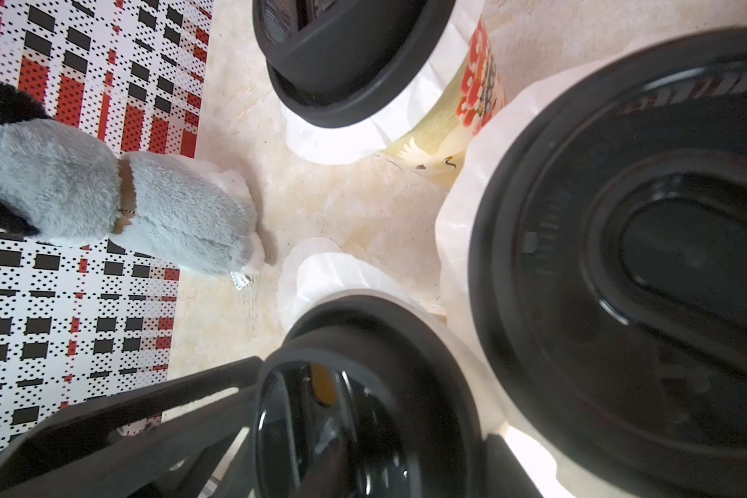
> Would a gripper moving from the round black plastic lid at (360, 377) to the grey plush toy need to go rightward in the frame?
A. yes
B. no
B
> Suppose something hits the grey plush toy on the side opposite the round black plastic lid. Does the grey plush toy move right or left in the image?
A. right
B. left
A
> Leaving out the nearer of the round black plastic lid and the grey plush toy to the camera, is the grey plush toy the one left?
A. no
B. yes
B
